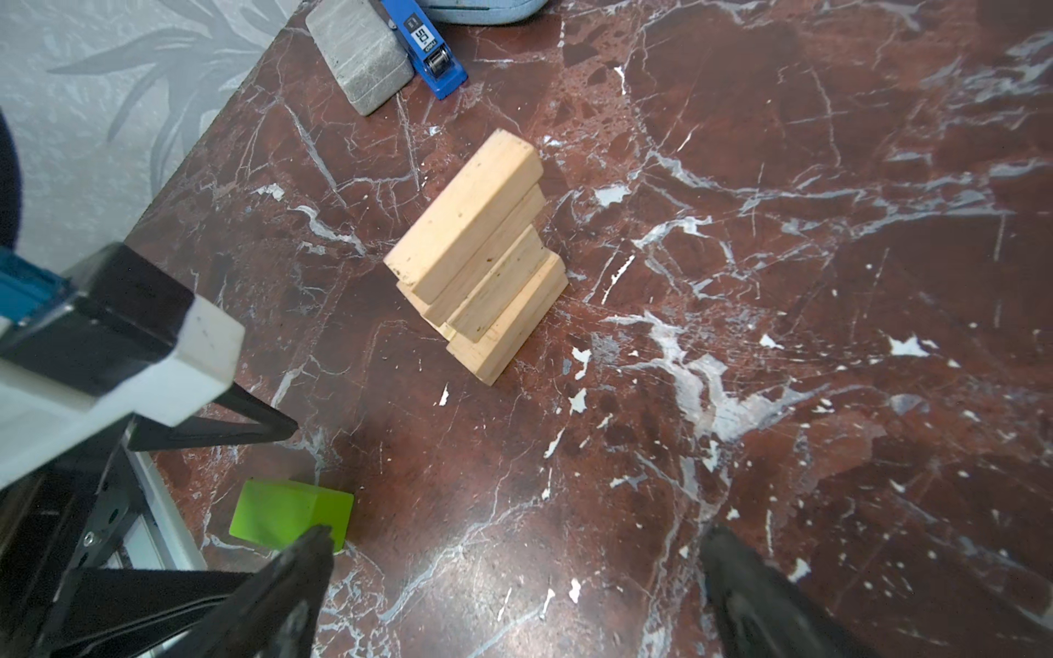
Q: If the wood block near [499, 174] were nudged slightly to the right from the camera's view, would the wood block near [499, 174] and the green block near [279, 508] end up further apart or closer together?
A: Further apart
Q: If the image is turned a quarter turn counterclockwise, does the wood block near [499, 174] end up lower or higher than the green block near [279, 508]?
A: Higher
